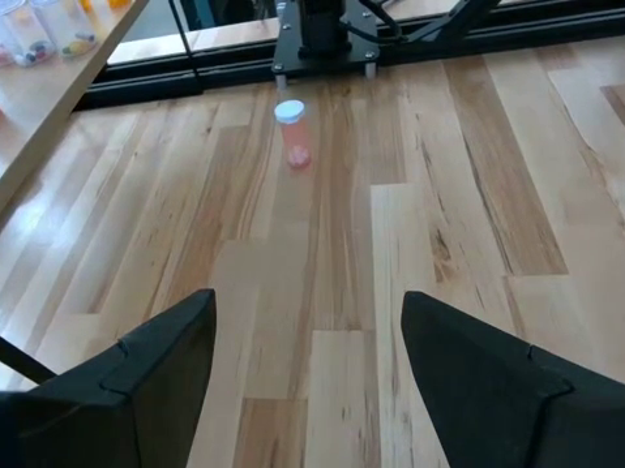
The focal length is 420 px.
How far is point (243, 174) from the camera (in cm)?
42.4
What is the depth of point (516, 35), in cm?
45.9
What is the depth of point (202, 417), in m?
0.274
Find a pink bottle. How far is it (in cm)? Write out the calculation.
Location: (290, 111)
Opposite edges: (287, 100), (300, 167)
Size in pixels = √((300 − 287)² + (167 − 100)²) = 68 px
Actual size ≈ 6.5 cm
Depth = focal length × actual size / size in pixels = 420 × 6.5 / 68 = 40.1 cm
